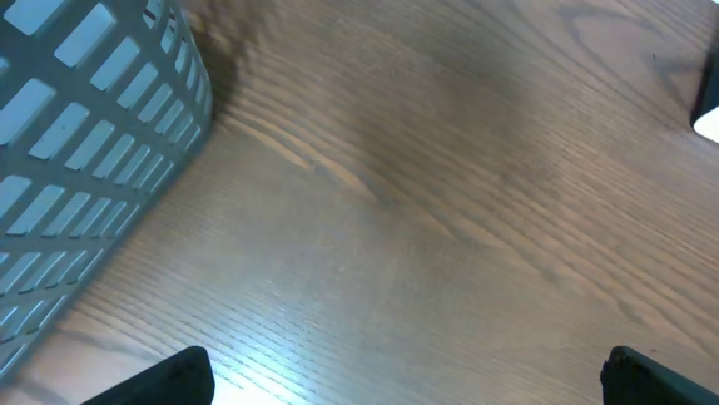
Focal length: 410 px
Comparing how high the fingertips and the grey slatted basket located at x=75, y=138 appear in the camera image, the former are lower.
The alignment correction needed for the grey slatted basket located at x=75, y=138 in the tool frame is 14 cm left and 3 cm up.
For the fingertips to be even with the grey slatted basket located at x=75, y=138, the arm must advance 10 cm.
